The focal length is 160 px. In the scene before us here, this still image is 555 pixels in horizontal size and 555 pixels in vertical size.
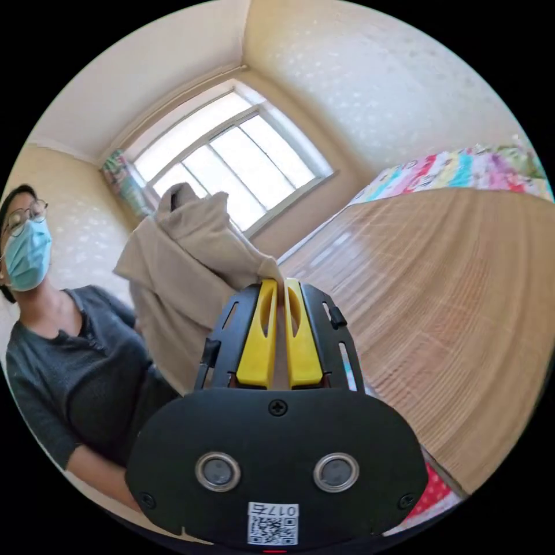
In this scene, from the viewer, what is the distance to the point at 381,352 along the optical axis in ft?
0.900

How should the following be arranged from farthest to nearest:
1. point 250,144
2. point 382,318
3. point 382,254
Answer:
point 250,144 → point 382,254 → point 382,318

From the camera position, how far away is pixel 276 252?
1.851 metres

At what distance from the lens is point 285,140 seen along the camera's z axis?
1715 millimetres

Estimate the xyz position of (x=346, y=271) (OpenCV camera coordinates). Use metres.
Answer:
(0.267, -0.048, 0.593)

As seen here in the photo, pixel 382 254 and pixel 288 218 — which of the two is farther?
pixel 288 218

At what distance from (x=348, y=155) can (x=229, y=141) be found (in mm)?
1590

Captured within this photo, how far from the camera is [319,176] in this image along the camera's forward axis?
6.203ft

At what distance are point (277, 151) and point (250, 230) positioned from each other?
120.0 centimetres

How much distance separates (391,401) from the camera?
0.185 metres

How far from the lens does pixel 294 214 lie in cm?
177.7

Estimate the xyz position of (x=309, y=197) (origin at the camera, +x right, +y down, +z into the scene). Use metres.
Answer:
(0.379, -1.028, 1.753)

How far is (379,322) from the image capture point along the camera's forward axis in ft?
1.087

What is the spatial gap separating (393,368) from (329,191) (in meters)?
2.048

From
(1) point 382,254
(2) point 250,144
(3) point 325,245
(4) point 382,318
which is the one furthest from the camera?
(2) point 250,144

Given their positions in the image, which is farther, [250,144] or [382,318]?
[250,144]

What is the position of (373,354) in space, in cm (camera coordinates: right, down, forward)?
(20.1, 14.9, 28.5)

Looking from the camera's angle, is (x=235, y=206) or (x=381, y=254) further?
(x=235, y=206)

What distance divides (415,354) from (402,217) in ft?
2.018

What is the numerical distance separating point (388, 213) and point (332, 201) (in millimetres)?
1292

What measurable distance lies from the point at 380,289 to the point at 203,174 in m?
2.252

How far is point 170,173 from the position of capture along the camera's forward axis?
154.6cm

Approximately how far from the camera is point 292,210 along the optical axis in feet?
5.783
